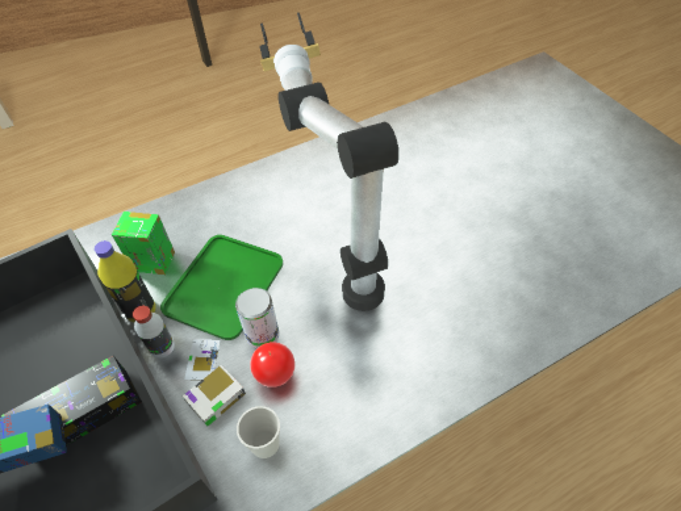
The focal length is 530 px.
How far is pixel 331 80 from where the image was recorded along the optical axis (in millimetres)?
2745

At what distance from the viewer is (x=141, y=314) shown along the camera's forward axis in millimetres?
948

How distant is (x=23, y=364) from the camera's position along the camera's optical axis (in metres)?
1.029

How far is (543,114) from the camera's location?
4.814 ft

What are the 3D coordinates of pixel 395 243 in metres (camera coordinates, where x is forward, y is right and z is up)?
(1.197, 0.122, 0.026)

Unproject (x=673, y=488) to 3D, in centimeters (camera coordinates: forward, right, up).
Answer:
(148.5, 94.2, -65.8)

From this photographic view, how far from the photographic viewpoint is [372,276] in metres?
1.032

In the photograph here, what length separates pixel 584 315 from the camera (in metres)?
1.068

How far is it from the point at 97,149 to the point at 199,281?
1.635m

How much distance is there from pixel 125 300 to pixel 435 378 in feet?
1.990

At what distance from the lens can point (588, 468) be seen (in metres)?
1.525

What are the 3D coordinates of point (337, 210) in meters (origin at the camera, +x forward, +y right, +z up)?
(1.264, -0.008, 0.105)

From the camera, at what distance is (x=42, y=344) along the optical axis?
1.055 meters

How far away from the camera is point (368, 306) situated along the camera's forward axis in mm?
1073

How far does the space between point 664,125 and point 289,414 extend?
235.8 centimetres

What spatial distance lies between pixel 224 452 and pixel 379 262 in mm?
434
